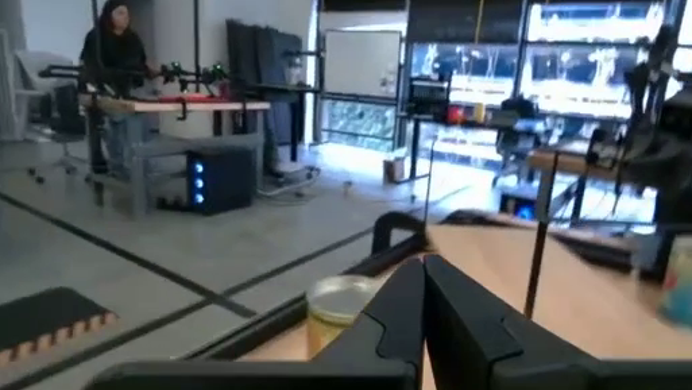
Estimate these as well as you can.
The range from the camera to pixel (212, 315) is 6.6 feet.
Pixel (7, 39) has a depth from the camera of 12.3 feet.
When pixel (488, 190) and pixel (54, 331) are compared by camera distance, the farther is pixel (488, 190).
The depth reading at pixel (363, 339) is 0.2 feet.
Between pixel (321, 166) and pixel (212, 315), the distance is 9.7 feet.
